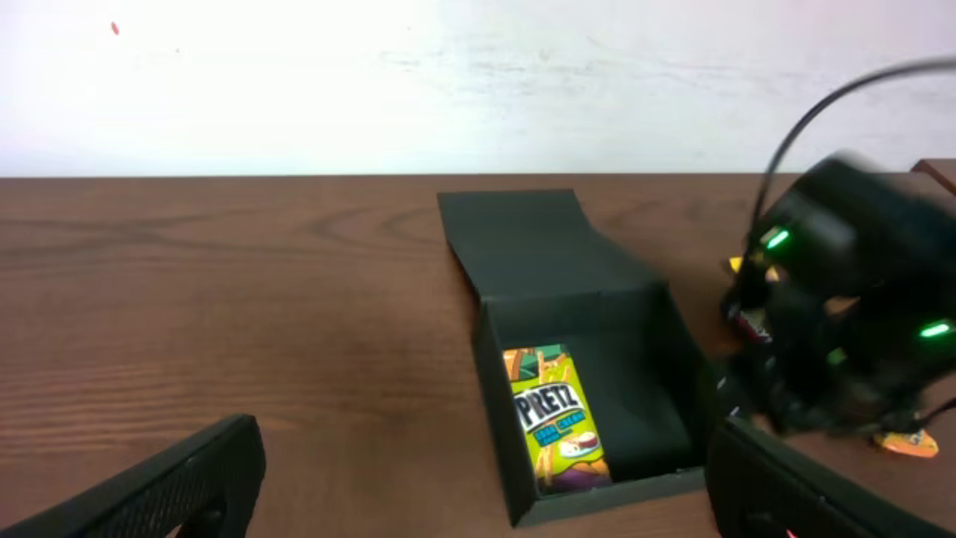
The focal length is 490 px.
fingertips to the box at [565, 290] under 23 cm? no
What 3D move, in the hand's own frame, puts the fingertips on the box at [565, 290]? 8.3 cm to the right / 15.7 cm down / 35.2 cm forward
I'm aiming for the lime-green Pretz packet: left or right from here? right
